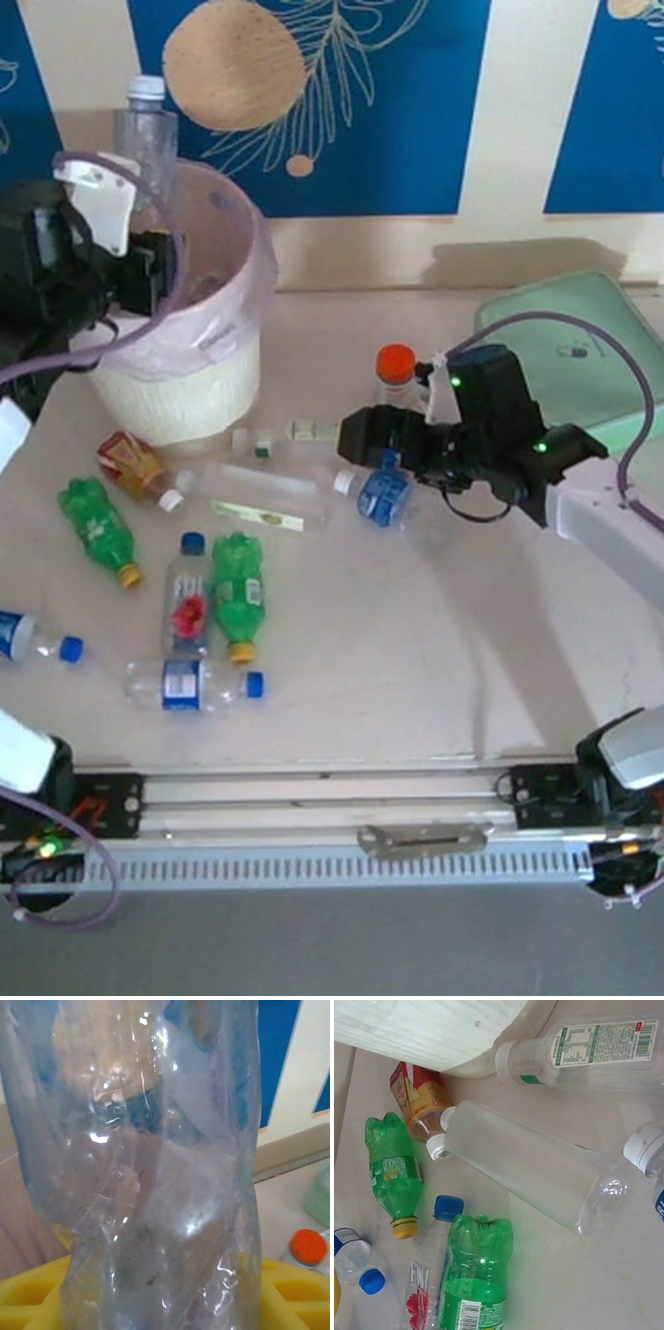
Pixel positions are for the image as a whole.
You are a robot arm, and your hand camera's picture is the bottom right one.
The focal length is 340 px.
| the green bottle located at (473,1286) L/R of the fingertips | left |
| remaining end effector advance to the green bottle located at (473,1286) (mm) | 141 |
